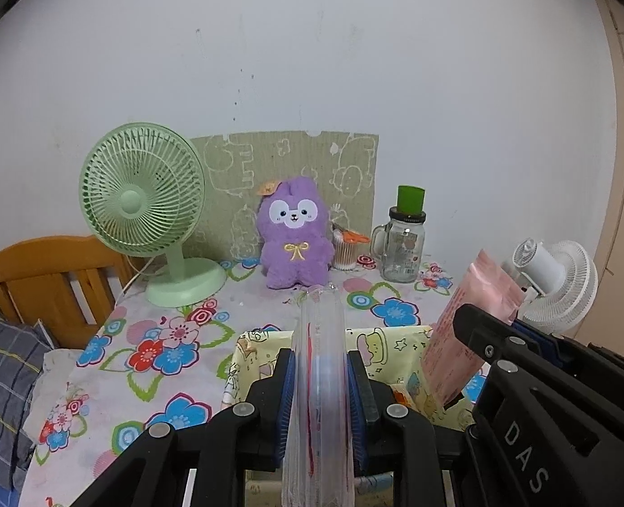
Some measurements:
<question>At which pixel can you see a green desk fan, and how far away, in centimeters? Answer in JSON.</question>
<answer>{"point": [143, 205], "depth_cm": 33.5}</answer>
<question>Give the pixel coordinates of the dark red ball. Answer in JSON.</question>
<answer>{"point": null}</answer>
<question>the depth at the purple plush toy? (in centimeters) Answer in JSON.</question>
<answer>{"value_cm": 49.6}</answer>
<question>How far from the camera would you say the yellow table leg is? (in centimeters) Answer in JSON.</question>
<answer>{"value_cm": null}</answer>
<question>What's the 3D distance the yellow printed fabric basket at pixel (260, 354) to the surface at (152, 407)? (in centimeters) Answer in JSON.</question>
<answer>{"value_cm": 16.6}</answer>
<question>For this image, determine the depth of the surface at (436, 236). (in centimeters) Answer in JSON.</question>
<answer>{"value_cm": 66.0}</answer>
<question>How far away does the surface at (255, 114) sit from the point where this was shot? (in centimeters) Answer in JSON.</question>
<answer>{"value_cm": 51.0}</answer>
